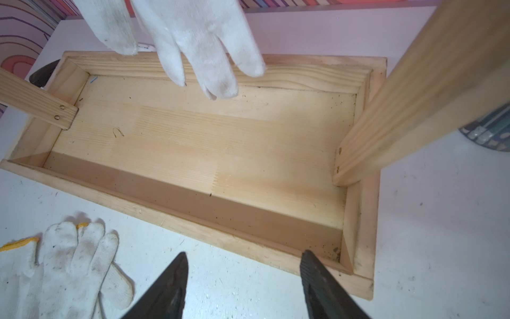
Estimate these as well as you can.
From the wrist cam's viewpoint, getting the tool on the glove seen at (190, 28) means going up.
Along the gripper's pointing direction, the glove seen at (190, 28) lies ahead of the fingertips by 11.2 centimeters.
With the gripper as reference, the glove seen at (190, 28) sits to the left.
